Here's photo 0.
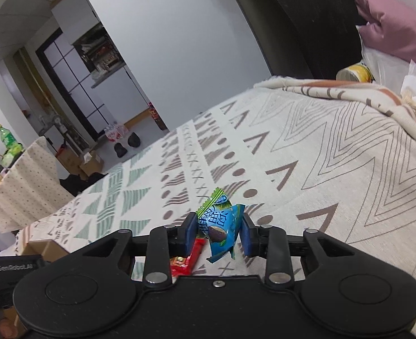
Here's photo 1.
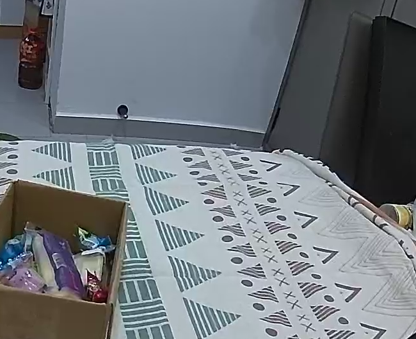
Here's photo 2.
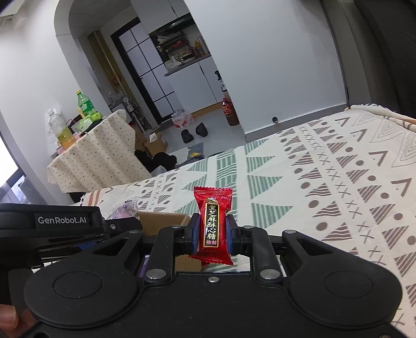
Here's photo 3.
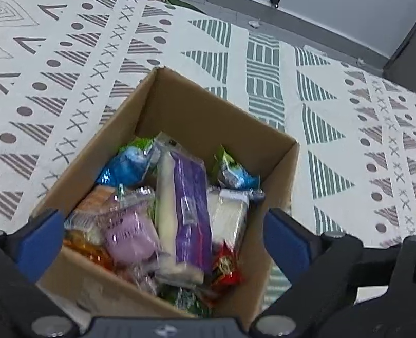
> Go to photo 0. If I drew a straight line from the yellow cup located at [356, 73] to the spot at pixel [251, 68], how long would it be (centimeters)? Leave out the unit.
119.1
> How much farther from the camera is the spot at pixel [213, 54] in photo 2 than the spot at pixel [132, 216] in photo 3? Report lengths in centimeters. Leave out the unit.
90.8
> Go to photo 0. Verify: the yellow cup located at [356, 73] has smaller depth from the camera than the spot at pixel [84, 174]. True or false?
True.
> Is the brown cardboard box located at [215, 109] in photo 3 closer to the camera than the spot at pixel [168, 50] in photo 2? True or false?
True.
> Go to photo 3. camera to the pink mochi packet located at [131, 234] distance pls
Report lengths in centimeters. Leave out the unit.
26.5
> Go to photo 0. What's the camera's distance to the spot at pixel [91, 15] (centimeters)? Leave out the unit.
180.1
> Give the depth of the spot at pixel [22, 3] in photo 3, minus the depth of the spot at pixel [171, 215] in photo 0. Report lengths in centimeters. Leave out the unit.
17.7
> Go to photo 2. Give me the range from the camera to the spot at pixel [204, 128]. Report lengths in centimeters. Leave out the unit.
201.5
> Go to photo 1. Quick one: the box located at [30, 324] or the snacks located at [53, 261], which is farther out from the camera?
snacks
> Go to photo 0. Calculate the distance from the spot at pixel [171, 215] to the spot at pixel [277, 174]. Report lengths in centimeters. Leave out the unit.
16.3
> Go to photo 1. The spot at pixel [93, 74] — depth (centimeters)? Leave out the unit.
179.1
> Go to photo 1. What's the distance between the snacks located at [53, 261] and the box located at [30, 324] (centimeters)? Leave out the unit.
9.8
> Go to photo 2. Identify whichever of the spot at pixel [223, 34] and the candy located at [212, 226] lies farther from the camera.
spot at pixel [223, 34]
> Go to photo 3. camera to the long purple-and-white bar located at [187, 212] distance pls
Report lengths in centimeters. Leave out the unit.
30.3
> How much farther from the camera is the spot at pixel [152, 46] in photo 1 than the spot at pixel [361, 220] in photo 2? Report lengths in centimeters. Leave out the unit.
157.9
